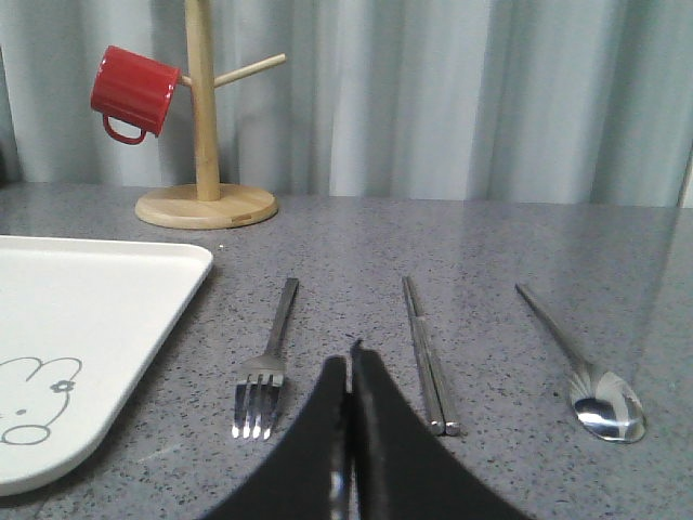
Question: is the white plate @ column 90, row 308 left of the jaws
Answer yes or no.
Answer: Yes.

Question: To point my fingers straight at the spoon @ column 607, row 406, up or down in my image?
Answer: down

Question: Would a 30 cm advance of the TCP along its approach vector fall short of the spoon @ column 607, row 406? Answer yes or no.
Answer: No.

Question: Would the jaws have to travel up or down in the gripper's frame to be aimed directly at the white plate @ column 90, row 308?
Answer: down

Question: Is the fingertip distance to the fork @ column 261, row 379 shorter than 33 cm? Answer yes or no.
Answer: Yes.

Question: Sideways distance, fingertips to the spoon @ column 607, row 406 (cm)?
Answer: right: 13.5

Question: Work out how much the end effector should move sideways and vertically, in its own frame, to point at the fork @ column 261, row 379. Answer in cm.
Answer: left: 4.8, then down: 9.6

